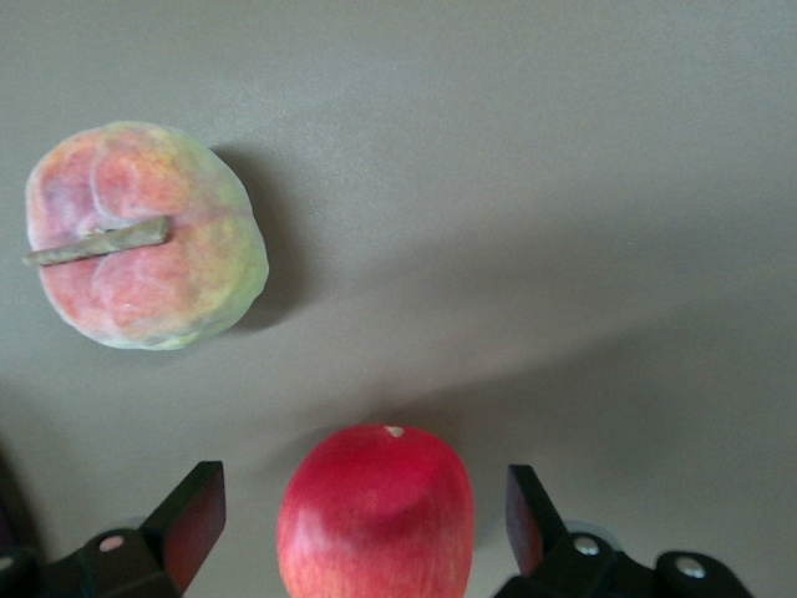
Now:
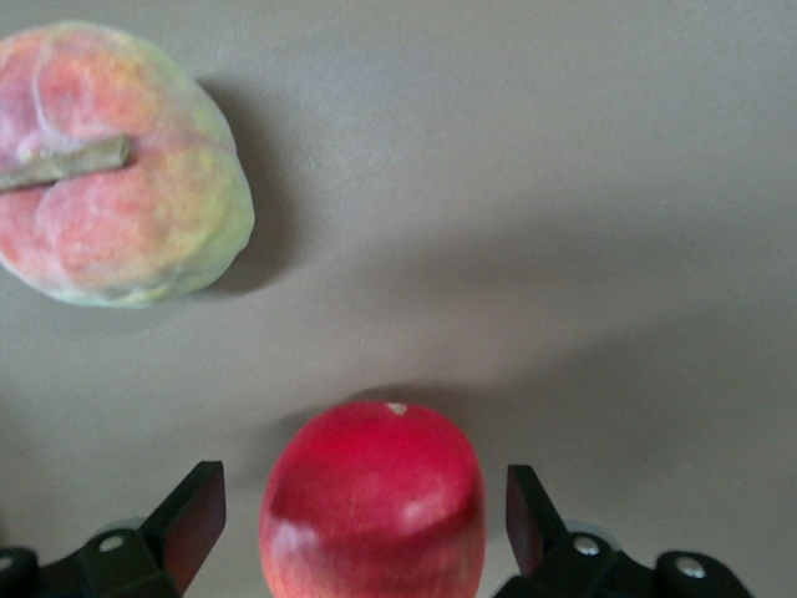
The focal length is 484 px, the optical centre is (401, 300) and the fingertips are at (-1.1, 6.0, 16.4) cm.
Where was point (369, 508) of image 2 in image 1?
[369, 519]
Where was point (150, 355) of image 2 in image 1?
[179, 385]
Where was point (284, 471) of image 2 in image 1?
[297, 488]
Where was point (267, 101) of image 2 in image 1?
[278, 163]
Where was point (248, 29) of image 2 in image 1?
[260, 103]
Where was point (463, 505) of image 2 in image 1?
[450, 516]
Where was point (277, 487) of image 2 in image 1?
[291, 502]
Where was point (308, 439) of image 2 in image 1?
[317, 460]
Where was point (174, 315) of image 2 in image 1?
[202, 351]
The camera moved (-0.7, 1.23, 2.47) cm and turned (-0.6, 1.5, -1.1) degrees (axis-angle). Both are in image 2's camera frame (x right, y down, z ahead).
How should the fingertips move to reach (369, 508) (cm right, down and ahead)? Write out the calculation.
Same point in image 1: (369, 519)
Lens distortion: small
With the camera's turn undone = (369, 519) rotated by (0.6, -1.5, 1.1) degrees = (352, 513)
Disparity in x = 352 − 369 = -17 px
Pixels from centre = 352 − 401 = -49 px
Depth = (focal length × move right − pixels from centre × move ahead) / disparity = (484 × (-0.7) − (-49) × 2.47) / (-17) = (-338.8 − (-121.03)) / (-17) = -217.77 / (-17) = 12.8 cm
Right of the camera = (x − centre x) × depth / focal length = (369 − 401) × 12.8 / 484 = -0.8 cm
Down from the camera = (y − centre y) × depth / focal length = (508 − 300) × 12.8 / 484 = 5.5 cm
From the fingertips = (right, down, depth) − fingertips = (-0.8, 5.5, 12.8) − (-1.1, 6.0, 16.4) = (0.3, -0.5, -3.6) cm
Is that point where the fingertips would close? maybe
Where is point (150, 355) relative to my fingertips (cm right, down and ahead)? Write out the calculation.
Same point in image 1: (179, 385)
Lens distortion: small
With the camera's turn undone = (179, 385) rotated by (0.6, -1.5, 1.1) degrees = (162, 376)
Disparity in y = 376 − 355 = 21 px
Pixels from centre = 376 − 300 = 76 px
Depth = (focal length × move down − pixels from centre × move ahead) / disparity = (484 × 1.23 − 76 × 2.47) / 21 = (595.32 − 187.72) / 21 = 407.6 / 21 = 19.4 cm
Right of the camera = (x − centre x) × depth / focal length = (150 − 401) × 19.4 / 484 = -10.1 cm
Down from the camera = (y − centre y) × depth / focal length = (355 − 300) × 19.4 / 484 = 2.2 cm
From the fingertips = (right, down, depth) − fingertips = (-10.1, 2.2, 19.4) − (-1.1, 6.0, 16.4) = (-9.0, -3.8, 3.0) cm
Is that point where the fingertips would close? no
